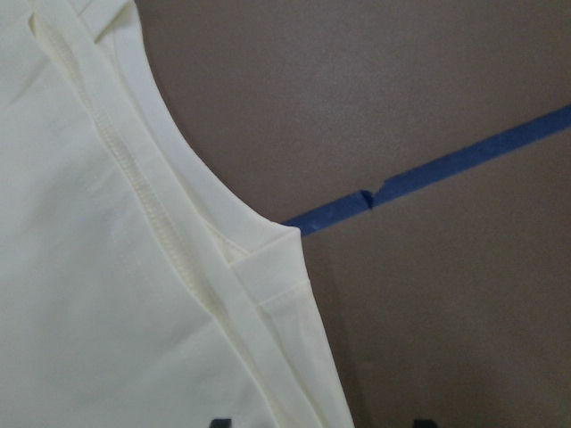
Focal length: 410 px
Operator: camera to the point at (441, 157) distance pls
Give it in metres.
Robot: 0.186
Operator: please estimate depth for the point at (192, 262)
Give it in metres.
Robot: 0.181
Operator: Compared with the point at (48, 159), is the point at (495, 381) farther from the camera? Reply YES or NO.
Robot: NO
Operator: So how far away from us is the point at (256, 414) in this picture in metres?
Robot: 0.158
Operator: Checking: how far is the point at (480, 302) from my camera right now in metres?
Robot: 0.164
